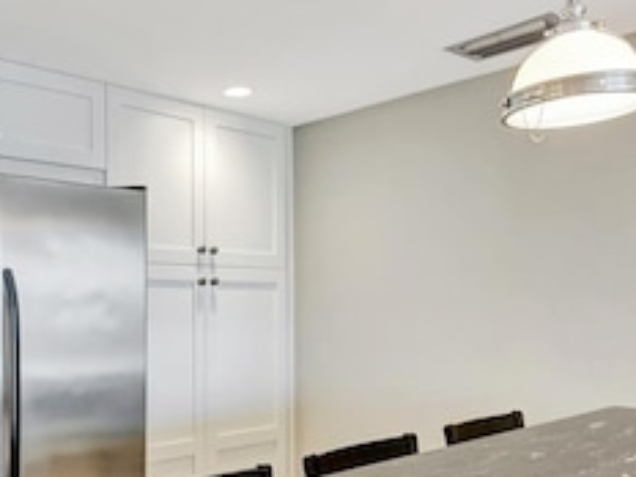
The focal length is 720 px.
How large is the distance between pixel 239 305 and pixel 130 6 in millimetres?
1544

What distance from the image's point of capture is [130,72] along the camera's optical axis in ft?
8.70

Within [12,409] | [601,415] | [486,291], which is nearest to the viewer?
[12,409]

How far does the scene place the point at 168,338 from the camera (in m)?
2.90

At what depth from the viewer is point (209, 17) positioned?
222 centimetres

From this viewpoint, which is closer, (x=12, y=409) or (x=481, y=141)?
(x=12, y=409)

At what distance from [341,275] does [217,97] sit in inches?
39.0

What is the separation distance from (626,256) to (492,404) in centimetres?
72

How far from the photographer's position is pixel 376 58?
272cm

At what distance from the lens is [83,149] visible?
263 centimetres

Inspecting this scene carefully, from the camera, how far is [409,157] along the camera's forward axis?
3.24 meters

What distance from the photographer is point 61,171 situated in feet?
8.33

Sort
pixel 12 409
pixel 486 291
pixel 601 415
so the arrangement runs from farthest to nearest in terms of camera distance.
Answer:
1. pixel 486 291
2. pixel 601 415
3. pixel 12 409

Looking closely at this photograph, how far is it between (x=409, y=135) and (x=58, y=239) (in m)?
1.68

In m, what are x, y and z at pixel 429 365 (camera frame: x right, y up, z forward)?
(0.42, -0.53, 3.11)

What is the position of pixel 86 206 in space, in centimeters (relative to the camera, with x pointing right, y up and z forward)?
(-73, 10, 216)

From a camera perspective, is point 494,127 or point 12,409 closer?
point 12,409

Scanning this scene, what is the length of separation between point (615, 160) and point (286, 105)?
1.27 meters

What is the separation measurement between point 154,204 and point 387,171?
104cm

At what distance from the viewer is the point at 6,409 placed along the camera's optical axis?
1888 millimetres

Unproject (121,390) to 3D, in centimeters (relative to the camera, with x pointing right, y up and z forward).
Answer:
(-63, -49, 220)

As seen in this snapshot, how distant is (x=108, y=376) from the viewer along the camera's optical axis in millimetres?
2172
